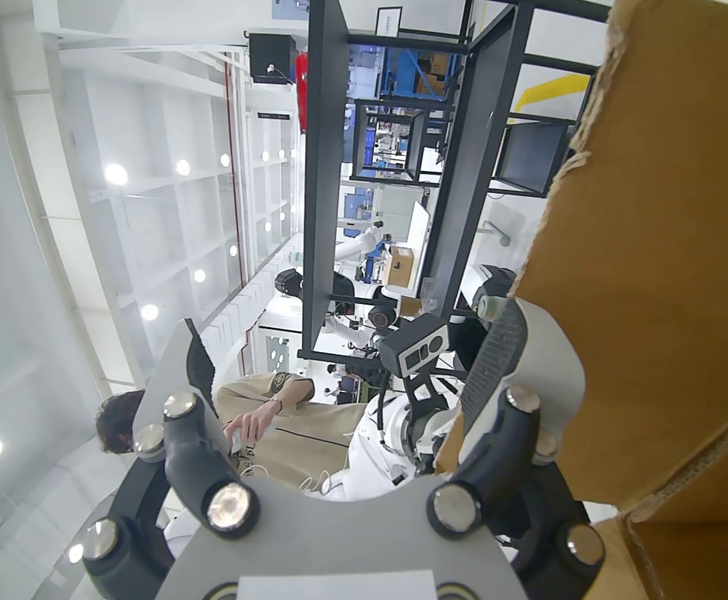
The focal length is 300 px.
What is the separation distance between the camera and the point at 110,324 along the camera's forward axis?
133.74 inches

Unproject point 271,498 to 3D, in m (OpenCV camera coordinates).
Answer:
(-0.020, 0.043, 0.063)

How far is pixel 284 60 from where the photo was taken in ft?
10.865

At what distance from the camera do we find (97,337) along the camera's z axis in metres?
3.457

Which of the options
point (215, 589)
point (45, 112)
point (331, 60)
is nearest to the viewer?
point (215, 589)

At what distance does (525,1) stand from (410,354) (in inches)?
23.70

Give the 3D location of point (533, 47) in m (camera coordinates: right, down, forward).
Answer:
(1.100, -1.624, 1.861)

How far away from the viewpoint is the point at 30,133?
8.289 ft

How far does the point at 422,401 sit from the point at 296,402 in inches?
26.87

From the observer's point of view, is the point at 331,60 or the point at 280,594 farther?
the point at 331,60

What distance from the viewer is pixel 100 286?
3.202 metres

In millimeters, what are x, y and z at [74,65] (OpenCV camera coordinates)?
(-2878, -2340, 2596)

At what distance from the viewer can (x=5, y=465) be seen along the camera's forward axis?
257.7 centimetres

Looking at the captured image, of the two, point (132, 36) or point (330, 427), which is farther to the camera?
point (132, 36)

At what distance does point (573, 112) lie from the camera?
4.751 ft

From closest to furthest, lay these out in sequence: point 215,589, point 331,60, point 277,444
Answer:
point 215,589, point 331,60, point 277,444

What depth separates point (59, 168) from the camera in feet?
8.820

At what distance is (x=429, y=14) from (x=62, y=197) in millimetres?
4293

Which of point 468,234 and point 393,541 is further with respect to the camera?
point 468,234

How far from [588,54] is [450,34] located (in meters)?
2.450

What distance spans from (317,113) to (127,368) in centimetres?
443.5

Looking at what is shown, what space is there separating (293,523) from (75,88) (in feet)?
15.054

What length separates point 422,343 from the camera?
0.929 ft
